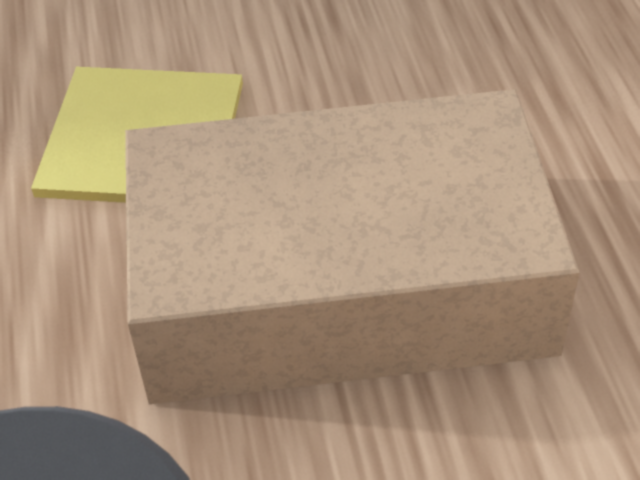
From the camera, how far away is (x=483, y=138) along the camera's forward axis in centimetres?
32.6

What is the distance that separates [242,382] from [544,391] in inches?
3.22

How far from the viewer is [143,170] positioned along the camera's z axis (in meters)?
0.32

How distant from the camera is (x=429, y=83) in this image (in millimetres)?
398

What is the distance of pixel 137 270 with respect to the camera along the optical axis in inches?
11.74

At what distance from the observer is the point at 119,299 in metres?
0.34

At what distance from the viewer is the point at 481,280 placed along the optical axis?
0.960 ft

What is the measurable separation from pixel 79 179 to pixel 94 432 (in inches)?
8.08

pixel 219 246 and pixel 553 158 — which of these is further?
pixel 553 158

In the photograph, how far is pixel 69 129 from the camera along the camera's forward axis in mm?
383

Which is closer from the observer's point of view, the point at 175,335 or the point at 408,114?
the point at 175,335

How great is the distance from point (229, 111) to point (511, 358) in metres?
0.13

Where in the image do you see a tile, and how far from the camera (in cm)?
[114,108], 38.9 cm

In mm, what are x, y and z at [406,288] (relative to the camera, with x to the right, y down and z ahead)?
(22, 12, 292)

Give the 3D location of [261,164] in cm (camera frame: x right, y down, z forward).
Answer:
(-1.6, -2.1, 32.2)

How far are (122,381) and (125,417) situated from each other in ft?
0.04

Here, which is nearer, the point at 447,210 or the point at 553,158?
the point at 447,210

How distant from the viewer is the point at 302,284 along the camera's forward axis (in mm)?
293
